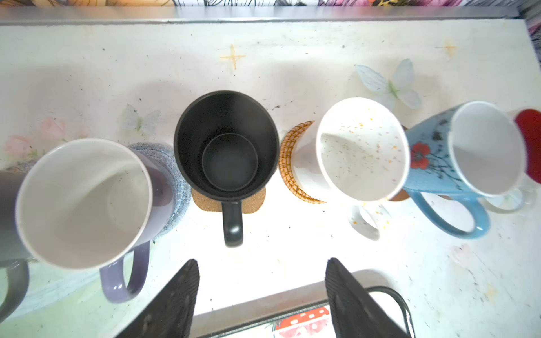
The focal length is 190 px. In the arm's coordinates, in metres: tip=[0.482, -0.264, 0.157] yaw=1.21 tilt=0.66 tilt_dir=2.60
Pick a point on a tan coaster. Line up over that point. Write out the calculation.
Tan coaster: pixel (204, 204)
Going straight down, the gripper lands at: (244, 229)
Error right in the image ≈ -0.049 m
Error up in the image ≈ 0.028 m
Image right, in the arm's axes = (cos(yaw), sin(yaw)) = (cos(1.21), sin(1.21)) = (0.353, 0.936)
Image up, in the arm's axes = (-sin(yaw), cos(yaw)) = (-0.936, 0.353)
Move = error right · image right + error up · image up = -0.049 · (0.353, 0.936) + 0.028 · (-0.936, 0.353) = (-0.044, -0.036) m
Target = tip + move = (0.482, -0.264) + (-0.044, -0.036) = (0.438, -0.300) m
Distance to move = √((-0.044)² + (-0.036)²) = 0.057 m
Lined up to begin with (within 0.02 m)? 0.057 ≥ 0.02, so no
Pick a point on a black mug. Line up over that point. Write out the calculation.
Black mug: pixel (225, 146)
Going straight down, the gripper lands at: (244, 229)
Error right in the image ≈ -0.026 m
Error up in the image ≈ 0.095 m
Image right, in the arm's axes = (cos(yaw), sin(yaw)) = (cos(1.21), sin(1.21)) = (0.353, 0.936)
Image up, in the arm's axes = (-sin(yaw), cos(yaw)) = (-0.936, 0.353)
Move = error right · image right + error up · image up = -0.026 · (0.353, 0.936) + 0.095 · (-0.936, 0.353) = (-0.098, 0.009) m
Target = tip + move = (0.482, -0.264) + (-0.098, 0.009) = (0.384, -0.255) m
Distance to move = √((-0.098)² + 0.009²) = 0.098 m
Lined up to begin with (within 0.02 m)? 0.098 ≥ 0.02, so no
